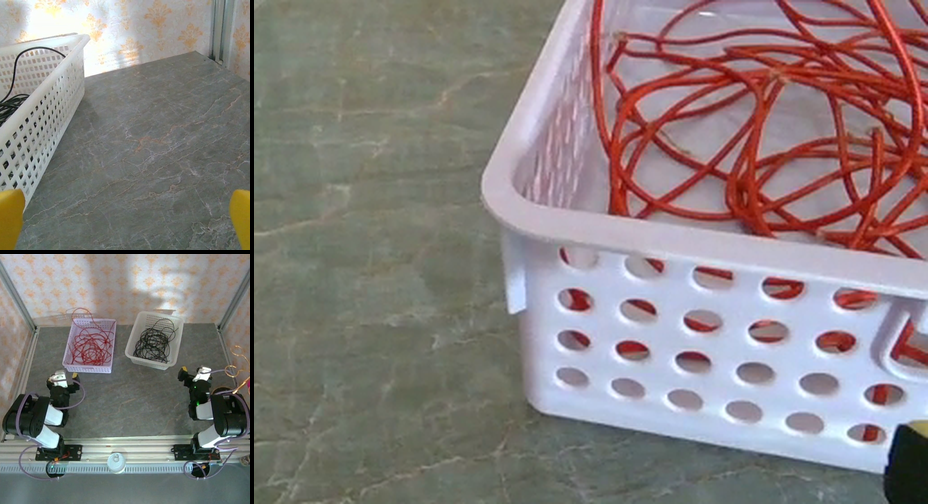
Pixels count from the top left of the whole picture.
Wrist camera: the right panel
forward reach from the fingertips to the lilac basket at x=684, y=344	2.6 in
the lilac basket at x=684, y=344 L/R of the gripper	Right
